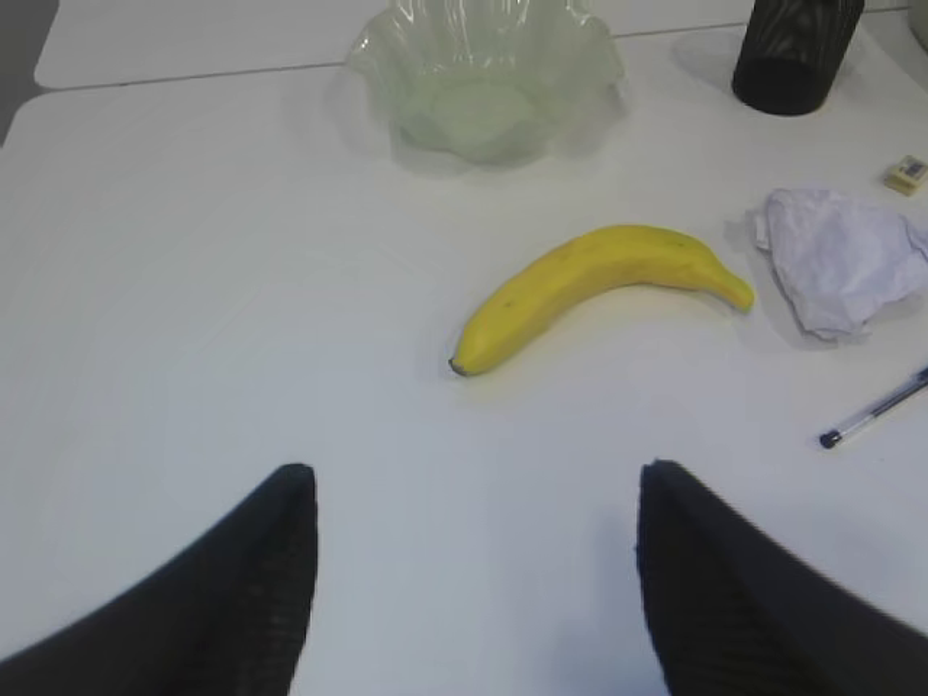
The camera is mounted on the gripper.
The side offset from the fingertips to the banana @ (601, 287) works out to 8.5 centimeters to the right.
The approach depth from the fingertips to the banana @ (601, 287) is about 34.9 centimeters.
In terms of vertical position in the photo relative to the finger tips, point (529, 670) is further down.
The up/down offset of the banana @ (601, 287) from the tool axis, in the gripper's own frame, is 7.4 centimeters down.
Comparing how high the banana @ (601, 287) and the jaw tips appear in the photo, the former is higher.
